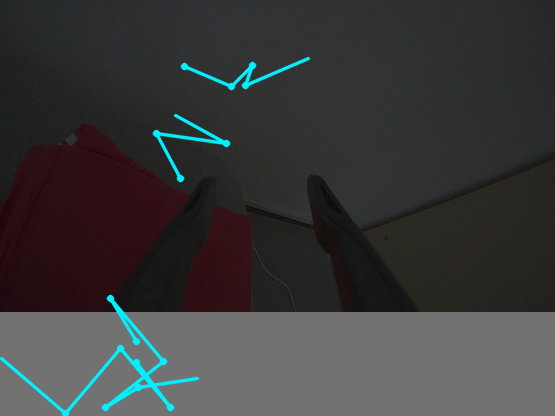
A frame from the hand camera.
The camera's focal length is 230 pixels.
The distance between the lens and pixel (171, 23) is 295 millimeters.
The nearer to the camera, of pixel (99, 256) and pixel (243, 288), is pixel (99, 256).
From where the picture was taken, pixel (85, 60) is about 310 millimeters away.
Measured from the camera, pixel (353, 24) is 323 millimeters away.
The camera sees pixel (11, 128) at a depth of 172 millimeters.
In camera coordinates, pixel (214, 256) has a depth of 210 millimeters.
